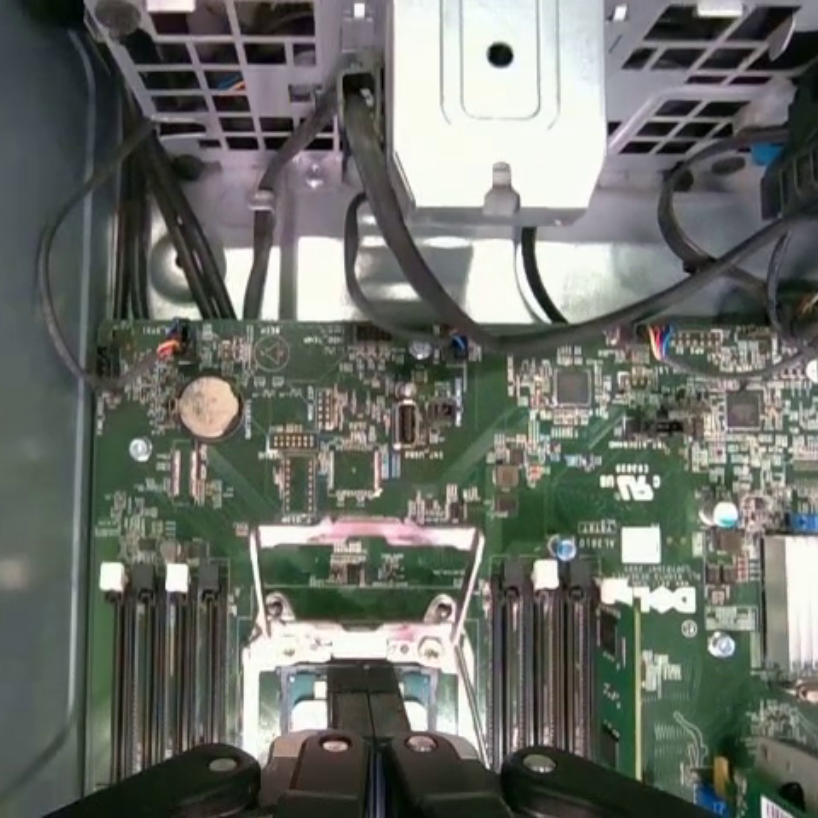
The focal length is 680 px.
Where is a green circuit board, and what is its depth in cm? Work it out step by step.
Position in the image: (270, 438)
Opposite edges: (92, 550), (763, 567)
Apparent size = sqrt((763 - 92)**2 + (567 - 550)**2) = 671 px
Physical size ~ 22.5 cm
Depth = focal length * physical size / apparent size = 680 * 22.5 / 671 = 22.8 cm
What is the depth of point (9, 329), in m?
0.175
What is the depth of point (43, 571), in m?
0.198
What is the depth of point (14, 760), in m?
0.179
